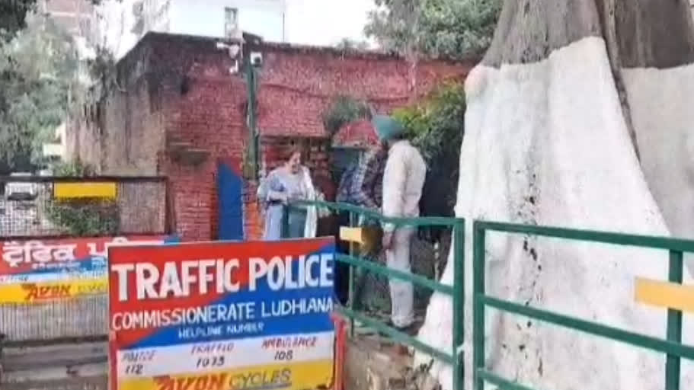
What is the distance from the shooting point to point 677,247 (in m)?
3.28

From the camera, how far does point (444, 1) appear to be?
18.6m

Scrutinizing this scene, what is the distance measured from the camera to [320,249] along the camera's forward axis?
574cm

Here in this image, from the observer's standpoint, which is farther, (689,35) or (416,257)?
(416,257)

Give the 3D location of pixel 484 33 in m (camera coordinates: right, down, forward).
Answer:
(2.96, -3.48, 18.48)

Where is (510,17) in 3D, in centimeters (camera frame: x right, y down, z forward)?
(107, -116, 566)

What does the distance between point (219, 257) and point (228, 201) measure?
7901 mm

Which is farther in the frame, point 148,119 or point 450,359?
point 148,119

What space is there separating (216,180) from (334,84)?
3.11 metres

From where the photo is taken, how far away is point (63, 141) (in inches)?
1154

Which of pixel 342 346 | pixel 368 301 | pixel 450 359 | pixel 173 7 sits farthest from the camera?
pixel 173 7

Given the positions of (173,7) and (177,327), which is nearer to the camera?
(177,327)

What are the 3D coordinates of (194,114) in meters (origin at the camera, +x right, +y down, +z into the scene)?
(-2.41, -1.27, 13.43)

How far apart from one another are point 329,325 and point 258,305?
1.80ft

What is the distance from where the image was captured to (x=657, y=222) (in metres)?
4.55

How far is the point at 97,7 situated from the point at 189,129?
3.99 m

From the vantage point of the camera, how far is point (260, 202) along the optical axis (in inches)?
384

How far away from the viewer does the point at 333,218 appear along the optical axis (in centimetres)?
811

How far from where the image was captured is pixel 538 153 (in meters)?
5.10

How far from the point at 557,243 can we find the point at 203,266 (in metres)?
2.14

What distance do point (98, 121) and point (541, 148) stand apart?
51.7 feet

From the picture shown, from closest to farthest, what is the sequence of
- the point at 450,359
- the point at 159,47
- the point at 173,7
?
the point at 450,359 → the point at 159,47 → the point at 173,7

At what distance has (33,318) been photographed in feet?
24.4
